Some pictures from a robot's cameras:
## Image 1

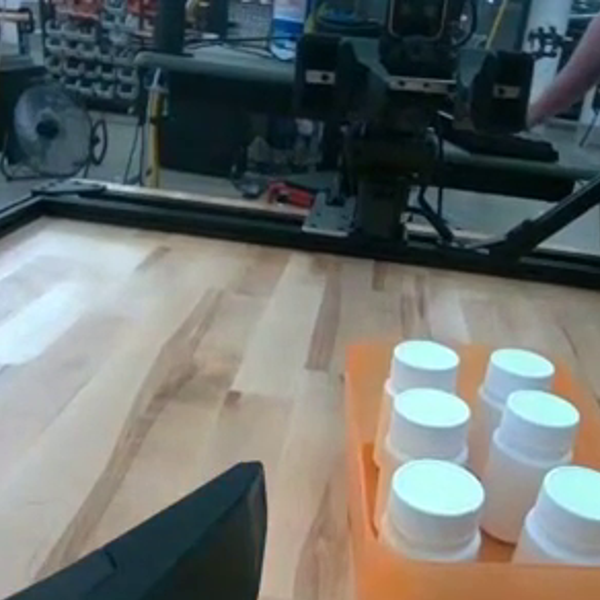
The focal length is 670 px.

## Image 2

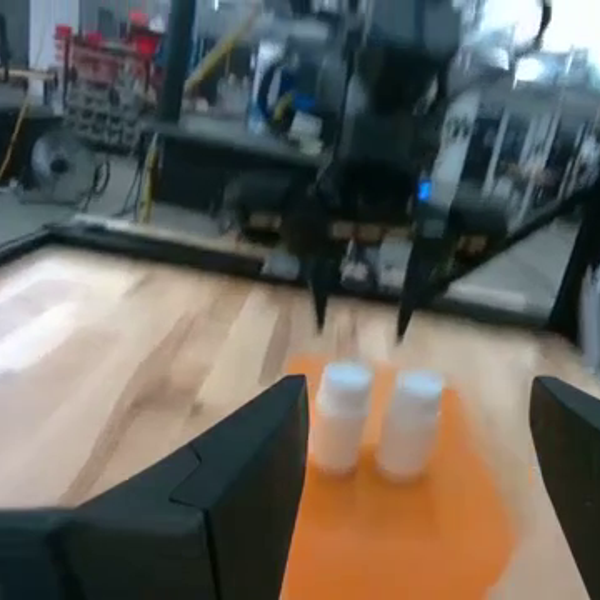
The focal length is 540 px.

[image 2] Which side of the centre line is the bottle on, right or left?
Right
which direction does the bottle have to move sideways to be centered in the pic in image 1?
Left
